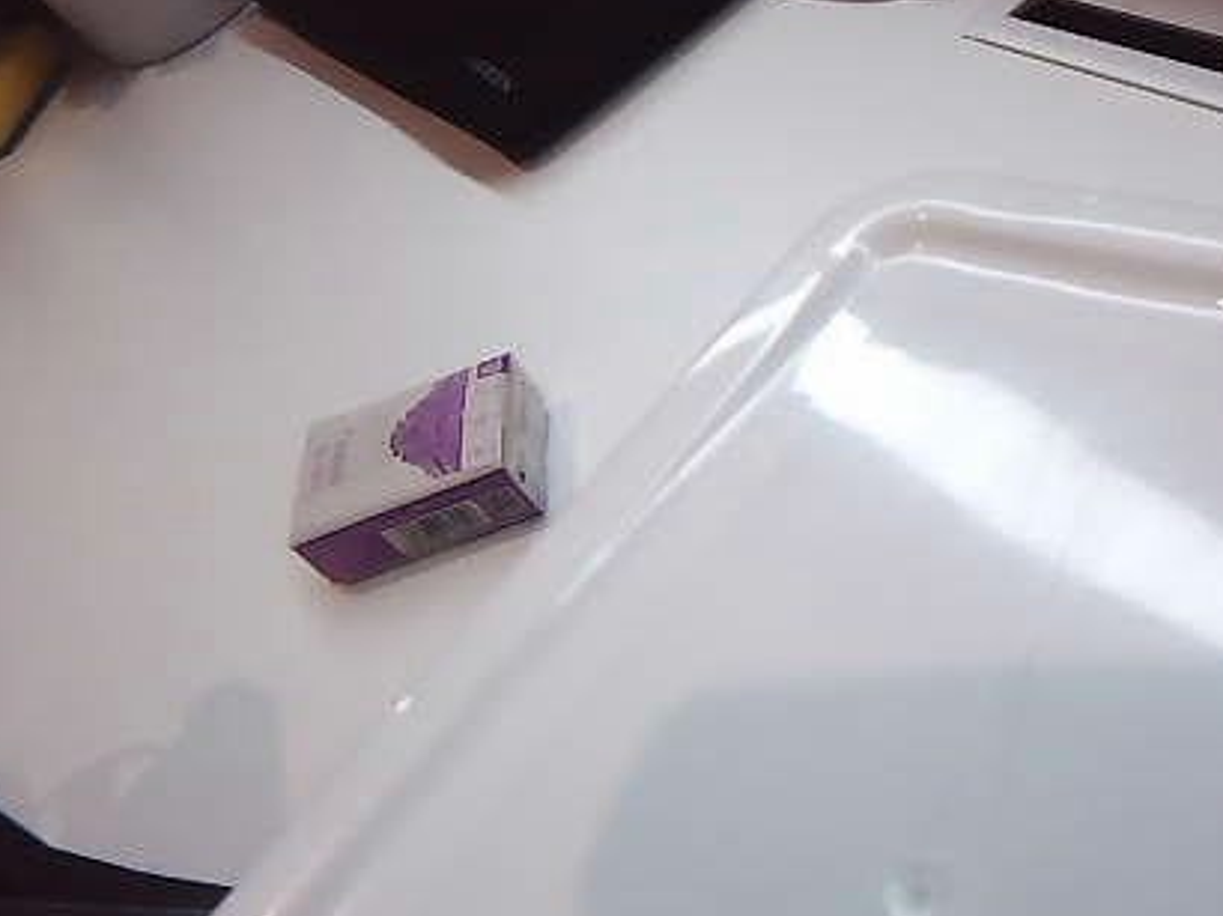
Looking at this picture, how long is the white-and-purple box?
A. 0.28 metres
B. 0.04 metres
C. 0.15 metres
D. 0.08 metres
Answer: D. 0.08 metres
